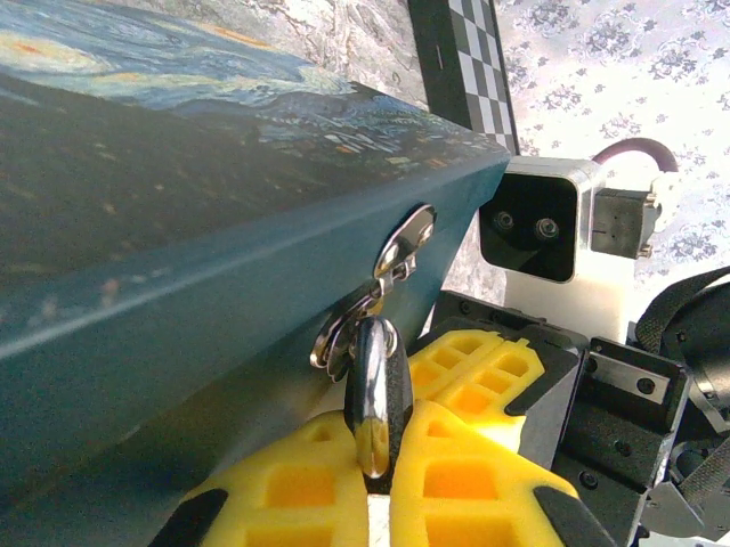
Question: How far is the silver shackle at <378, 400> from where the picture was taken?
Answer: The distance from the camera to the silver shackle at <378, 400> is 6.5 centimetres.

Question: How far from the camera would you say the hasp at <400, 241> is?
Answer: The depth of the hasp at <400, 241> is 8.2 centimetres.

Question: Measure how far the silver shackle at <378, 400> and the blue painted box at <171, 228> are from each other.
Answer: As the crow flies, the silver shackle at <378, 400> to the blue painted box at <171, 228> is 3.7 centimetres.

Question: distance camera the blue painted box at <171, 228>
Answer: The blue painted box at <171, 228> lies at roughly 4.4 centimetres from the camera.

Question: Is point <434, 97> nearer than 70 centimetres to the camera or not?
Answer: yes

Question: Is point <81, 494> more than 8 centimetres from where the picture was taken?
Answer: no

